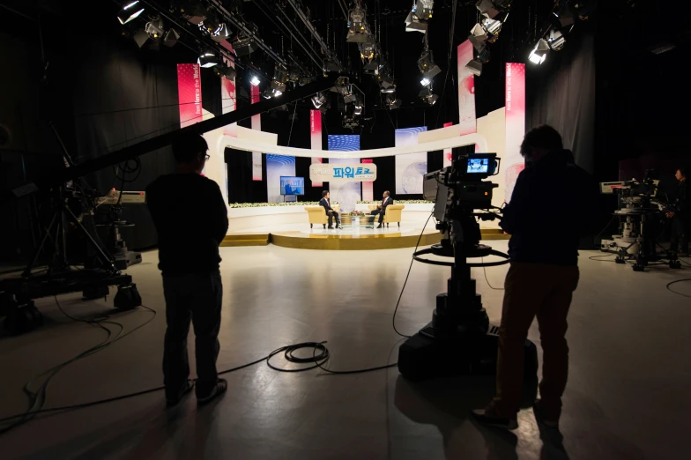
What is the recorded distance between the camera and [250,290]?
174 inches

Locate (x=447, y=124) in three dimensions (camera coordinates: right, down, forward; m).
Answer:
(3.92, -4.06, 13.33)

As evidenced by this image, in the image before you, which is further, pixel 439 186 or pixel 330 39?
pixel 330 39

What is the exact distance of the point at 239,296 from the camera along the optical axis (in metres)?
4.16

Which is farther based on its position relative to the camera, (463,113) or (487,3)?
(463,113)

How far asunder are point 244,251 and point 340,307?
4.82 meters

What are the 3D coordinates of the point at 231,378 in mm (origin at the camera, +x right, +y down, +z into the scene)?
(-732, 953, 2221)

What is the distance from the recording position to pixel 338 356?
252 cm

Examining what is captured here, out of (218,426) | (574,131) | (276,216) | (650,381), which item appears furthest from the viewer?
(276,216)

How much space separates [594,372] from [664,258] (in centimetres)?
514

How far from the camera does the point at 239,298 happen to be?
408 cm

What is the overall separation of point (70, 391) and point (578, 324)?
385cm

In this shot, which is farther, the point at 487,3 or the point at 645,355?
the point at 487,3

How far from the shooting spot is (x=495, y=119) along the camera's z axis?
10.1m

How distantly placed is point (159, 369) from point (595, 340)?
3248 mm

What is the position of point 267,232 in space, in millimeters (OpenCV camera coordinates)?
(-2298, 65, 10195)

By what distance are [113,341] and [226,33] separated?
6.08 meters

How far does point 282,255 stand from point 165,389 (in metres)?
5.23

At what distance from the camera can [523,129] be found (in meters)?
8.85

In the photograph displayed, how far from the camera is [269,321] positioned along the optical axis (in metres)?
3.28

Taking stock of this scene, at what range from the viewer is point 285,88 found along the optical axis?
31.8 feet

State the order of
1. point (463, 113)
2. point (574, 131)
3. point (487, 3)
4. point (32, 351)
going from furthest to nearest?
point (463, 113)
point (574, 131)
point (487, 3)
point (32, 351)

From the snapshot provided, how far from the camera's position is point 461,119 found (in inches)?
441
